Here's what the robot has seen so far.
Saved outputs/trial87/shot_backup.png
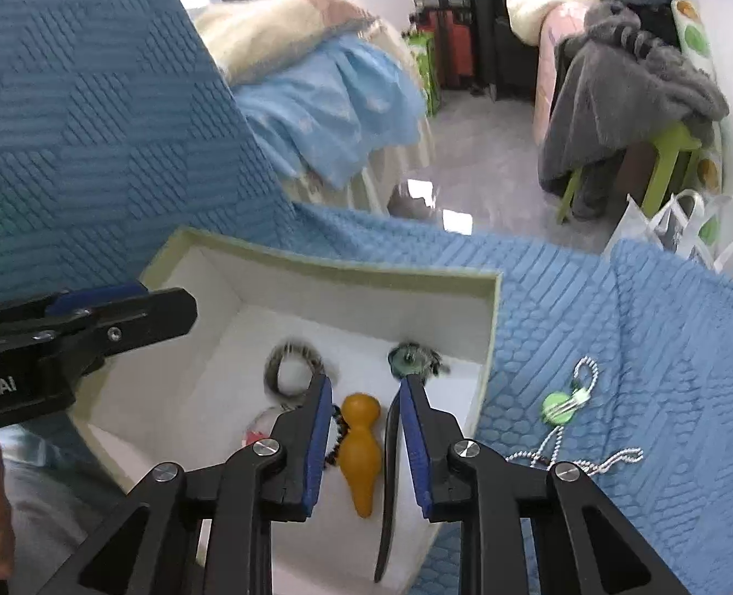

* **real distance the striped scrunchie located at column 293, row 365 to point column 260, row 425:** 5.7 cm
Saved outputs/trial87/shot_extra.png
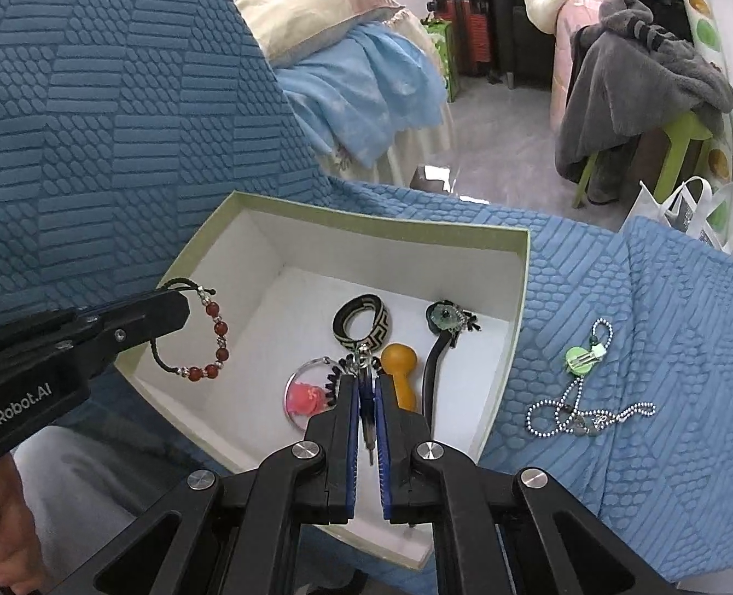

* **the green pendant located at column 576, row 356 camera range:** 21.8 cm
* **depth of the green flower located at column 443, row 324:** 26.0 cm
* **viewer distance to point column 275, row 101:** 29.5 cm
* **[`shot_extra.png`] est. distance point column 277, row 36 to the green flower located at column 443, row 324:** 37.7 cm
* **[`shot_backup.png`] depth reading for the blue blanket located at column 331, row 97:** 41.2 cm
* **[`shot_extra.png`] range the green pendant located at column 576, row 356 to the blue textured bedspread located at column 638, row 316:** 8.2 cm
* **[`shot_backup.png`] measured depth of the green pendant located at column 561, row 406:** 19.7 cm
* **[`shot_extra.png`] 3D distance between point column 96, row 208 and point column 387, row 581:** 33.8 cm
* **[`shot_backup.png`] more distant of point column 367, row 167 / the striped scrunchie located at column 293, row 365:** point column 367, row 167
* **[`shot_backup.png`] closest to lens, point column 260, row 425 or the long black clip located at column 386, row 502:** the long black clip located at column 386, row 502
